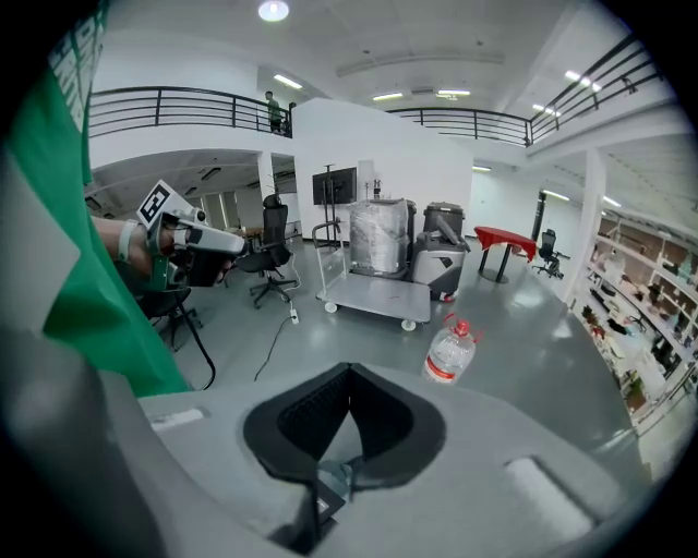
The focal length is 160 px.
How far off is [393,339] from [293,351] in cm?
84.2

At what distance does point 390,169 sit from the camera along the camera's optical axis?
280.2cm

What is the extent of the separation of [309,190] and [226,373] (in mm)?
4151

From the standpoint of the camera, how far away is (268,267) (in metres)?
1.701

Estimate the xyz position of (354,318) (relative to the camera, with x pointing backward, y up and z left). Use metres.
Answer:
(-1.618, -0.371, -0.046)

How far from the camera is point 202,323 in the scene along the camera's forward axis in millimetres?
1514

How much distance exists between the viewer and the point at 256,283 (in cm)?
234.5

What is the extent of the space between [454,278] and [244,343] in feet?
7.216

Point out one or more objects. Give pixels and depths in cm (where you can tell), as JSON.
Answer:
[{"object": "red table", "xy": [507, 239]}, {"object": "cart", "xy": [376, 293], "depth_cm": 166.3}, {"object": "plastic-wrapped load", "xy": [376, 239], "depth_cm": 187.1}]

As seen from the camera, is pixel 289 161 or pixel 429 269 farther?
pixel 289 161

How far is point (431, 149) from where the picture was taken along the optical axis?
90.99 inches

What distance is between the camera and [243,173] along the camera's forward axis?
457.3 cm

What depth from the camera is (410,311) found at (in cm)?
139.5

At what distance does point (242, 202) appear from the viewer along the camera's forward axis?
6.244 metres

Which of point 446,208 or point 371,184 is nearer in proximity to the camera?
point 446,208

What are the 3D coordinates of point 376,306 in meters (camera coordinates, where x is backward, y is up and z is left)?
(-1.469, -0.228, -0.240)

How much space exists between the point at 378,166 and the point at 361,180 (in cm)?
52.9

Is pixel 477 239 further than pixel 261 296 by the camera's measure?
Yes
